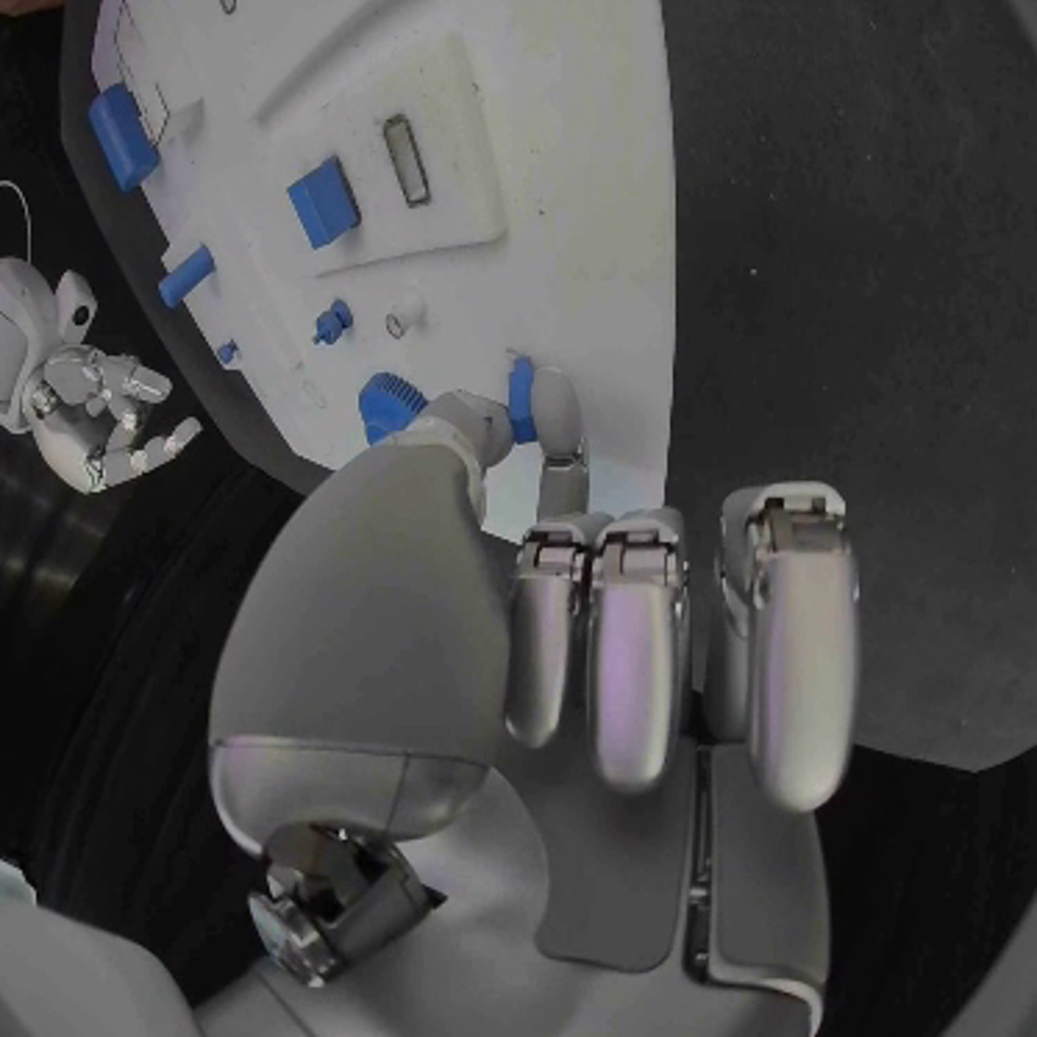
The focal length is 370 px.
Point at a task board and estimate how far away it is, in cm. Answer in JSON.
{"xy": [465, 162], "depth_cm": 9.2}
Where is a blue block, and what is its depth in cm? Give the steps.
Pixel: (323, 198)
Edge pixels: (311, 172), (341, 238)
Size in pixels = √((341 - 311)² + (238 - 172)²) = 72 px
Actual size ≈ 2.2 cm
Depth = focal length · actual size / size in pixels = 370 · 2.2 / 72 = 11.3 cm
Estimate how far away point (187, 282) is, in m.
0.168
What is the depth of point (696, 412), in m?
0.120
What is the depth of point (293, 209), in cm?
13.4
